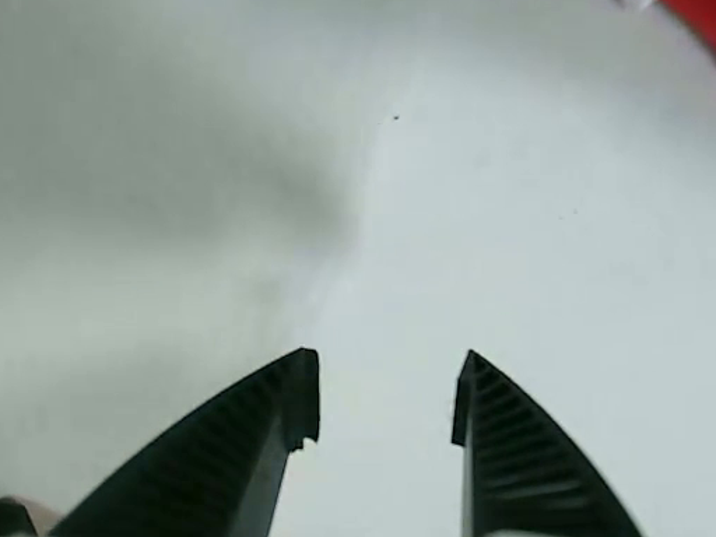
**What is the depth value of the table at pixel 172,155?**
141 millimetres

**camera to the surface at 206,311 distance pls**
152 millimetres

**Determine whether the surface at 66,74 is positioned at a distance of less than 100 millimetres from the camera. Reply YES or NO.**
NO

